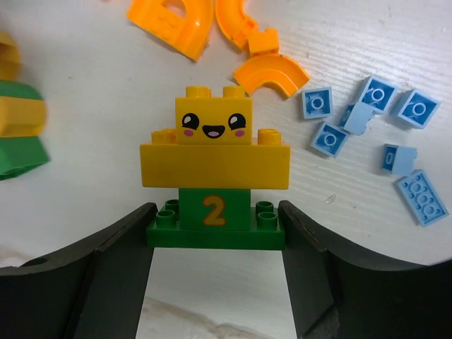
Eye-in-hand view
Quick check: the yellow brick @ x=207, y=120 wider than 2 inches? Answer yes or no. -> No.
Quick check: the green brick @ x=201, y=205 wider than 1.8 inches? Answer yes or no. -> No.
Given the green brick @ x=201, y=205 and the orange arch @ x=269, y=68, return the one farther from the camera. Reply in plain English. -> It would be the orange arch.
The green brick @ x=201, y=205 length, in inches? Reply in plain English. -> 1.2 inches or so.
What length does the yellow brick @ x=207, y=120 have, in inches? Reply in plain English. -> About 1.2 inches, I think.
